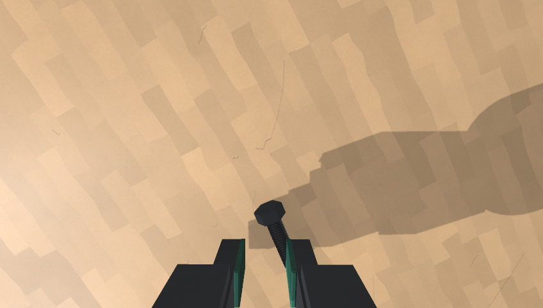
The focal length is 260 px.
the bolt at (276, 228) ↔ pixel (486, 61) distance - 12.8cm
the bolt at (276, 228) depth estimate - 12.2cm
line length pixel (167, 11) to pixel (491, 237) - 19.8cm
